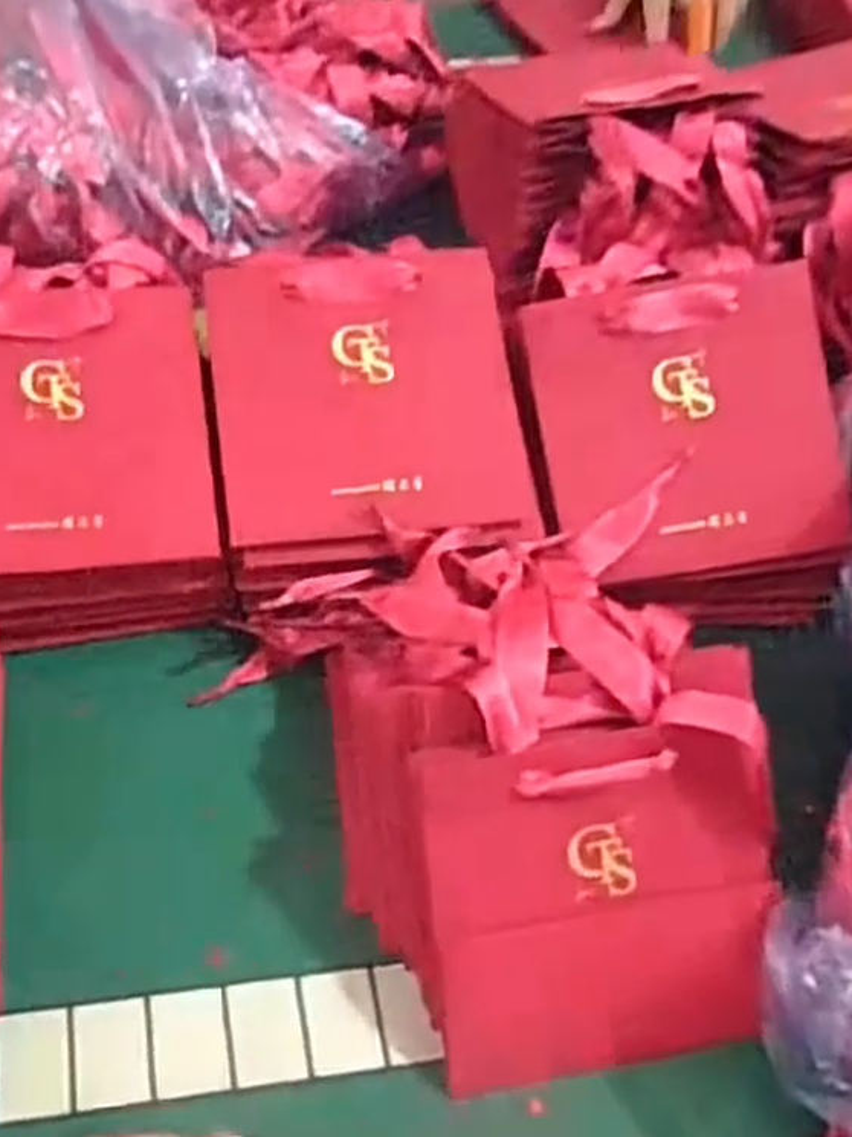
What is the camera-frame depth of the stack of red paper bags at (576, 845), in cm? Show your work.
Edges: (342, 878), (775, 878)
Actual size parallel to the image plane ≈ 17.5 cm
Apparent size = 775 − 342 = 433 px
Focal length ≈ 1130 px
Depth = focal length × actual size / apparent size = 1130 × 17.5 / 433 = 45.7 cm
